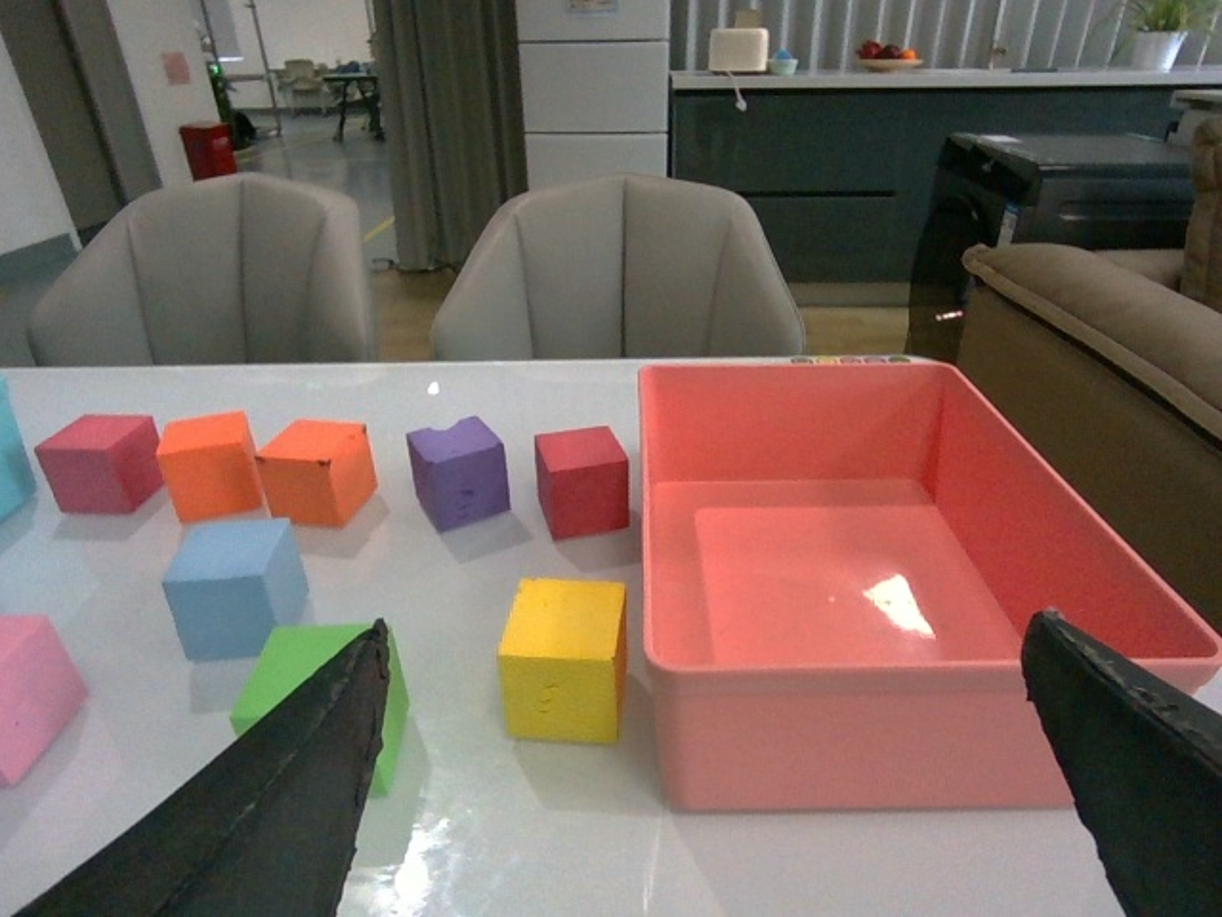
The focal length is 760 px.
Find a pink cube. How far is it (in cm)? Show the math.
Location: (100, 463)
Edges: (98, 415), (98, 512)
Size in pixels = 512 − 415 = 97 px
Real size ≈ 8.0 cm
Distance from the camera = focal length × real size / size in pixels = 760 × 8.0 / 97 = 62.7 cm
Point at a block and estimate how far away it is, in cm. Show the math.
Location: (562, 658)
Edges: (562, 581), (562, 740)
Size in pixels = 740 − 581 = 159 px
Real size ≈ 8.4 cm
Distance from the camera = focal length × real size / size in pixels = 760 × 8.4 / 159 = 40.2 cm
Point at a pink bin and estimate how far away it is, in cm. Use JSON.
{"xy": [860, 535], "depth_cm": 56.6}
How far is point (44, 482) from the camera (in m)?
0.660
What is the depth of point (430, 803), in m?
0.381
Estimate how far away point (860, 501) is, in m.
0.603
